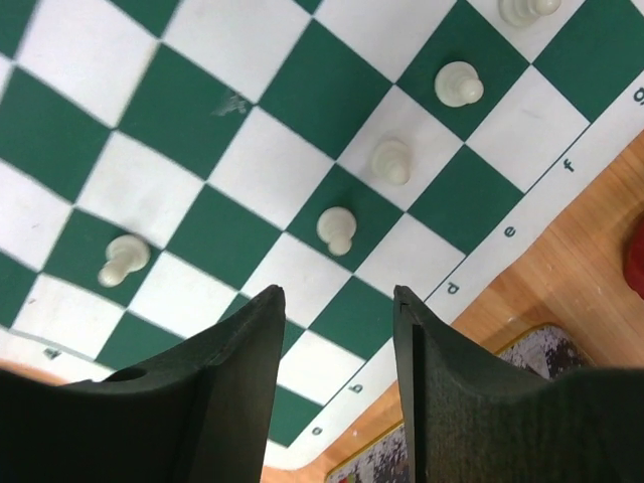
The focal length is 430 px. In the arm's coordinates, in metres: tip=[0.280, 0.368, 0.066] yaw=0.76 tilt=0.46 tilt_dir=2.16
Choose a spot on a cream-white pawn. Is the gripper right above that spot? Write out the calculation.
Cream-white pawn: pixel (389, 156)
Spot straight below the gripper: (333, 251)
Error right in the image ~ 0.022 m
Error up in the image ~ 0.040 m
Image right, in the arm's axes = (cos(yaw), sin(yaw)) = (cos(0.76), sin(0.76)) = (0.725, 0.689)
Image up, in the arm's axes = (-sin(yaw), cos(yaw)) = (-0.689, 0.725)
Move = error right * image right + error up * image up = 0.022 * (0.725, 0.689) + 0.040 * (-0.689, 0.725) = (-0.012, 0.044) m
Goal = tip + move = (0.280, 0.368) + (-0.012, 0.044) = (0.268, 0.412) m
Distance to move = sqrt((-0.012)**2 + 0.044**2) = 0.046 m
Lined up (within 0.02 m)? 0.046 >= 0.02, so no
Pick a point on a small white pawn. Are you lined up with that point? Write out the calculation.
Small white pawn: pixel (126, 252)
Spot straight below the gripper: (333, 251)
Error right in the image ~ -0.085 m
Error up in the image ~ 0.002 m
Image right, in the arm's axes = (cos(yaw), sin(yaw)) = (cos(0.76), sin(0.76)) = (0.725, 0.689)
Image up, in the arm's axes = (-sin(yaw), cos(yaw)) = (-0.689, 0.725)
Move = error right * image right + error up * image up = -0.085 * (0.725, 0.689) + 0.002 * (-0.689, 0.725) = (-0.063, -0.057) m
Goal = tip + move = (0.280, 0.368) + (-0.063, -0.057) = (0.217, 0.311) m
Distance to move = sqrt((-0.063)**2 + (-0.057)**2) = 0.085 m
Lined up (within 0.02 m)? 0.085 >= 0.02, so no
